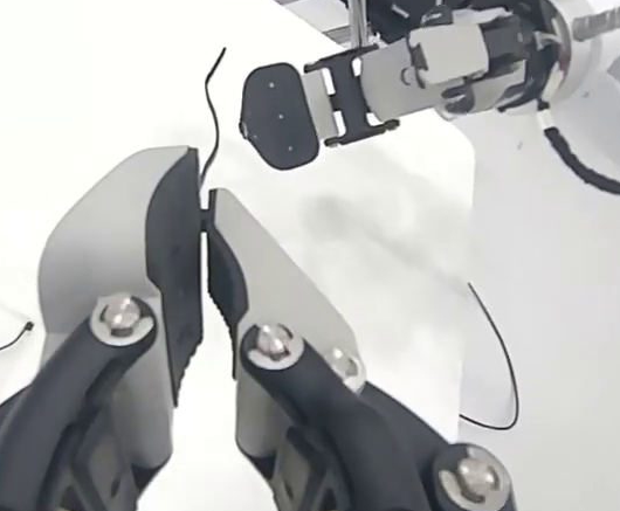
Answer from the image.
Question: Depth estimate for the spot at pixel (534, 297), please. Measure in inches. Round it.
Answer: 76 in.

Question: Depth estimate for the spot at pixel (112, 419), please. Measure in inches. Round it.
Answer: 3 in.

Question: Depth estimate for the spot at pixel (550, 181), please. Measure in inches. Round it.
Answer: 94 in.

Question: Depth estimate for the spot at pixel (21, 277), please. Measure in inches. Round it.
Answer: 12 in.

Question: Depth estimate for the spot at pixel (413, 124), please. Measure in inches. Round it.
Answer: 24 in.

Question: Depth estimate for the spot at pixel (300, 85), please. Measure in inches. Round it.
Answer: 12 in.

